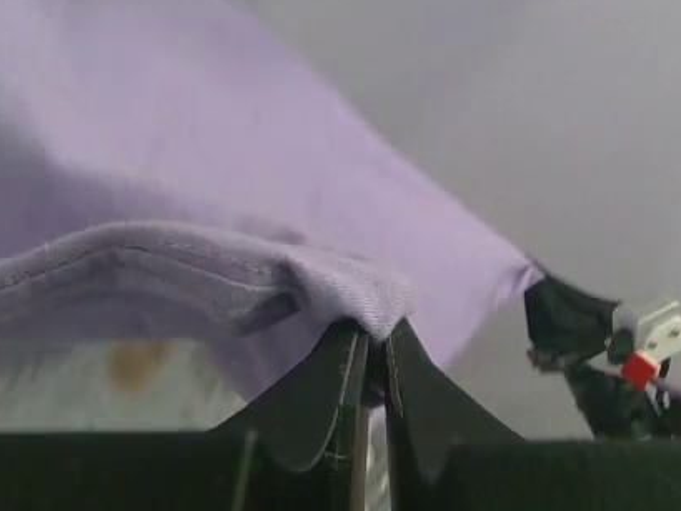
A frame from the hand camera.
> Estimate depth: the point at (x=628, y=357).
46.0 cm.
> Estimate depth: the point at (x=615, y=405).
49.9 cm.
> Estimate depth: the point at (x=492, y=400).
86.8 cm.
